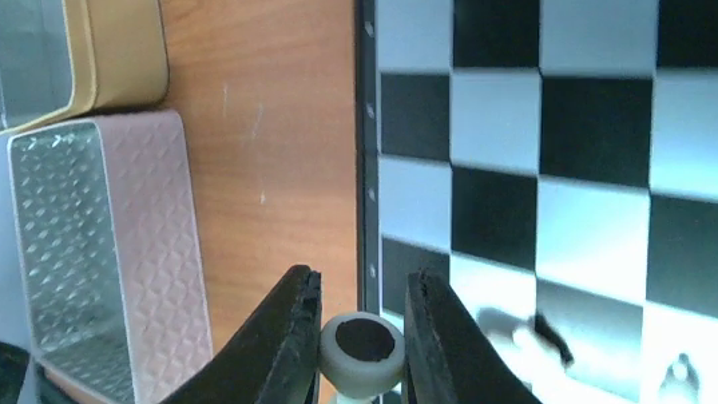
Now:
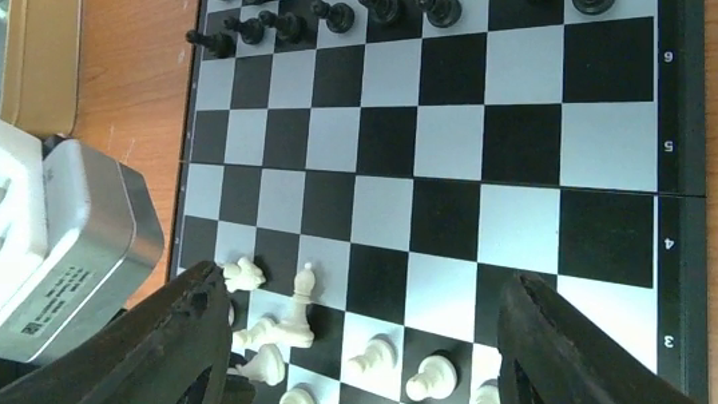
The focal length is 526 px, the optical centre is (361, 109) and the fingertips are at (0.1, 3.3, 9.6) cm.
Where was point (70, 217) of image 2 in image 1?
out of view
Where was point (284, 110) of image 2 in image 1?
[579, 78]
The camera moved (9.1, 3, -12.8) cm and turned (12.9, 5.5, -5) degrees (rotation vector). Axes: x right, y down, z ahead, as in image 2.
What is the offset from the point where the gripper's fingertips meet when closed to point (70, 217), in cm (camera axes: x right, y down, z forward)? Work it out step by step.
Match in image 1: out of view, so can't triangulate
Depth ≈ 11.5 cm
Right of the camera = (x − centre x) × depth / focal length = (70 − 361) × 11.5 / 526 = -6.4 cm
Down from the camera = (y − centre y) × depth / focal length = (217 − 109) × 11.5 / 526 = 2.4 cm
Offset = (right, down, depth) − fingertips = (-6.4, 2.4, 11.5) − (0.1, 3.3, 9.6) = (-6.5, -0.9, 1.9) cm
Would closing now pinch that exact spot? no
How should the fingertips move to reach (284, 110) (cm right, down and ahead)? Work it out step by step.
Match in image 1: (579, 78)
Lens distortion: small
With the camera's turn undone = (579, 78) rotated by (-12.9, -5.5, 5) degrees = (521, 213)
Shift in x = 521 − 284 = 237 px
Pixels from centre = 521 − 361 = 160 px
Depth = (focal length × move right − pixels from centre × move ahead) / shift = (526 × 9.1 − 160 × (-12.8)) / 237 = (4786.6 − (-2048)) / 237 = 6834.6 / 237 = 28.8 cm
Right of the camera = (x − centre x) × depth / focal length = (284 − 361) × 28.8 / 526 = -4.2 cm
Down from the camera = (y − centre y) × depth / focal length = (110 − 109) × 28.8 / 526 = 0.1 cm
Offset = (right, down, depth) − fingertips = (-4.2, 0.1, 28.8) − (0.1, 3.3, 9.6) = (-4.3, -3.2, 19.2) cm
Would closing now pinch that exact spot? no
